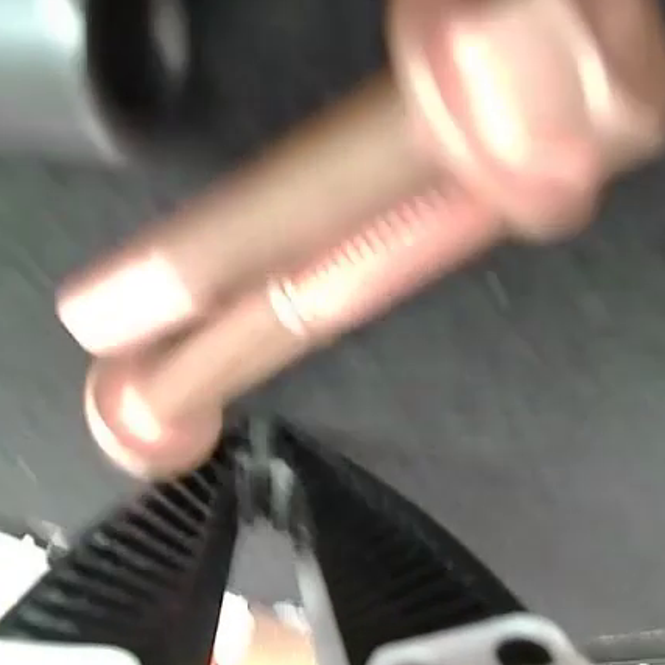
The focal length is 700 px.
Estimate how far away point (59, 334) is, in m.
0.129
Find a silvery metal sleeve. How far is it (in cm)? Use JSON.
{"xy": [55, 64], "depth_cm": 6.5}
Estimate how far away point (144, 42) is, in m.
0.073
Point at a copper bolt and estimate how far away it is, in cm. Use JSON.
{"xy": [530, 89], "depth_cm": 6.1}
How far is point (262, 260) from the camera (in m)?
0.081
